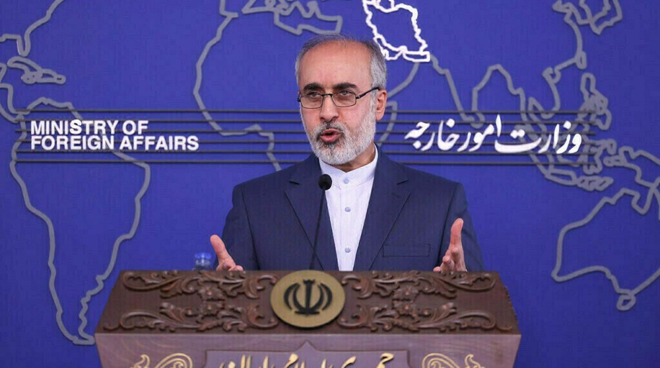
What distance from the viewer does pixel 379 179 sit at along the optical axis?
5.11 meters

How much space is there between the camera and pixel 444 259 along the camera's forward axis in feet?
12.3

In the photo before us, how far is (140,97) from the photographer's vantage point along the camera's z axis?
7.33m

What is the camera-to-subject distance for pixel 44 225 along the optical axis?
7.32 metres

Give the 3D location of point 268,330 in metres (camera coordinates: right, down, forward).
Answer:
(-0.11, 0.26, 3.20)

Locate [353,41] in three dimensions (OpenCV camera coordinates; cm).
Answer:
(7, -40, 506)

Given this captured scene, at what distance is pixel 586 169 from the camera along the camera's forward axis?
23.7ft

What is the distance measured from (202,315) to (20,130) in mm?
4238

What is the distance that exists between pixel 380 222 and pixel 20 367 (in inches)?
113

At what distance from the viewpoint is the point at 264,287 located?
10.8 ft

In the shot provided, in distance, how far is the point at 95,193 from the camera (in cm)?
730

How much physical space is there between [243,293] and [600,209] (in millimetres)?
4155

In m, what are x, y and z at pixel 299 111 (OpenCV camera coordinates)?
(-0.12, -0.29, 7.31)

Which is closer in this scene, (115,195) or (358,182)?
(358,182)

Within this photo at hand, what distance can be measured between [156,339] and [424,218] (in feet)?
6.10

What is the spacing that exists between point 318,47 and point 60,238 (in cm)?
261

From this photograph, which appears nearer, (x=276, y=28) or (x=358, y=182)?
(x=358, y=182)

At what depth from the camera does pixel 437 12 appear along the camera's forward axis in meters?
7.32

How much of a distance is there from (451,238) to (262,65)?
12.0ft

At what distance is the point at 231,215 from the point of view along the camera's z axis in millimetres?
5195

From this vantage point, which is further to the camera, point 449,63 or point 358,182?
point 449,63
